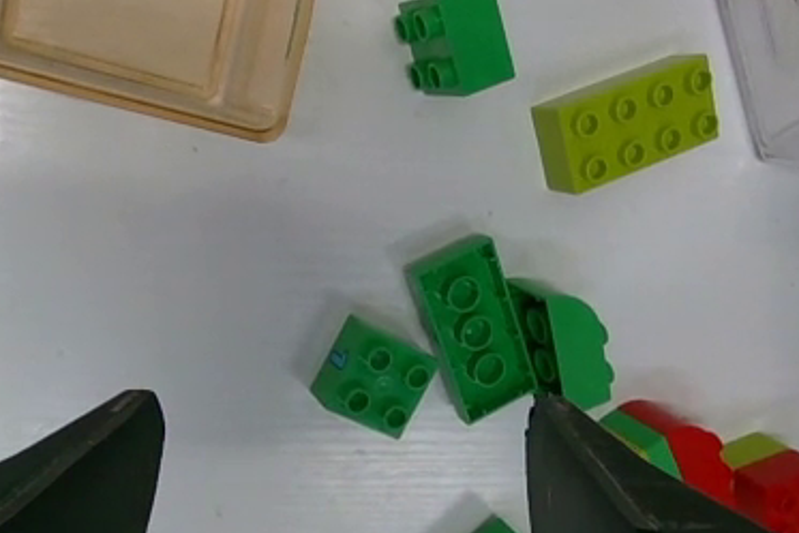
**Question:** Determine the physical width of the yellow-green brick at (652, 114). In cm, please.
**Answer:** approx. 3.3 cm

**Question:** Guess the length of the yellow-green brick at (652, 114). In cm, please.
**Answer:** approx. 6.6 cm

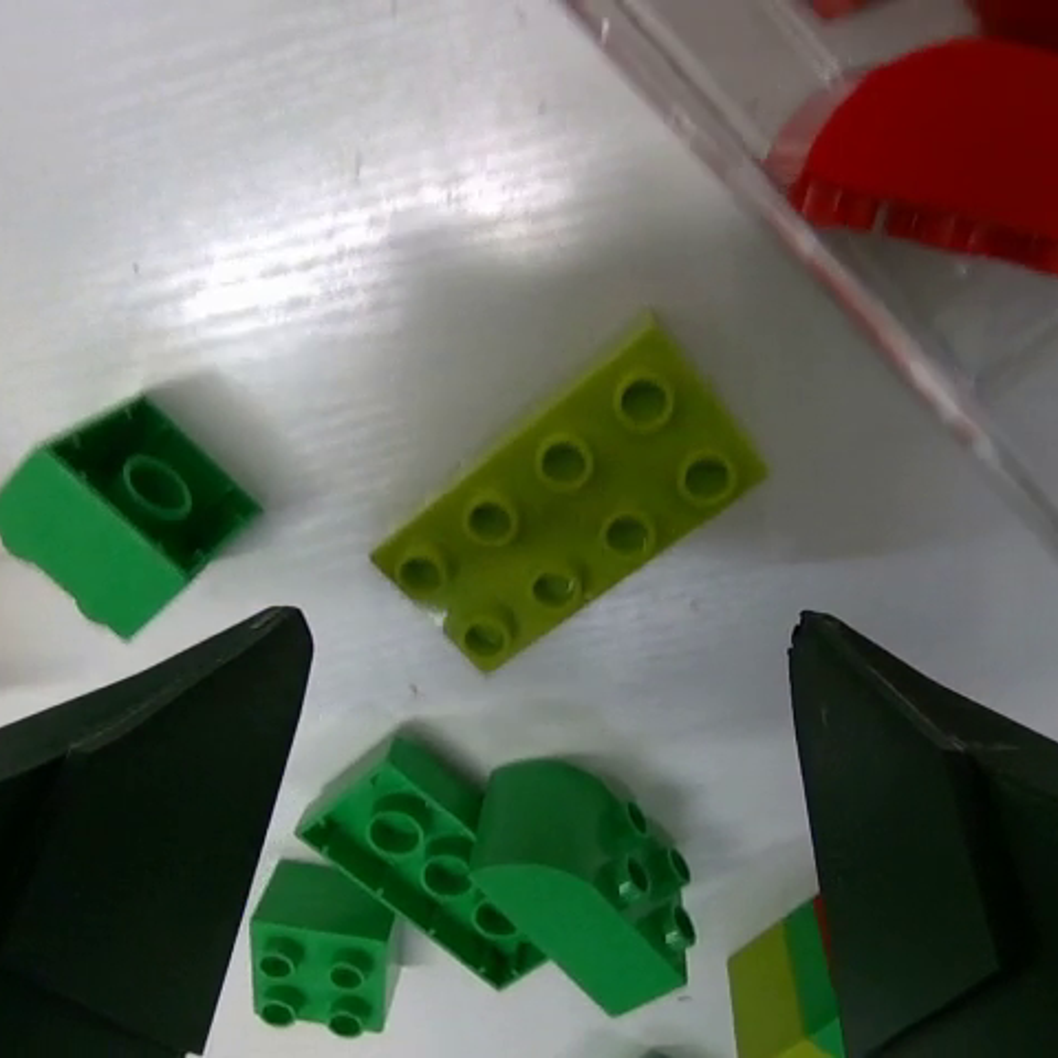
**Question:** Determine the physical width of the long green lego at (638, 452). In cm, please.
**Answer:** approx. 3.0 cm

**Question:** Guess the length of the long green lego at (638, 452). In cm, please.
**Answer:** approx. 6.0 cm

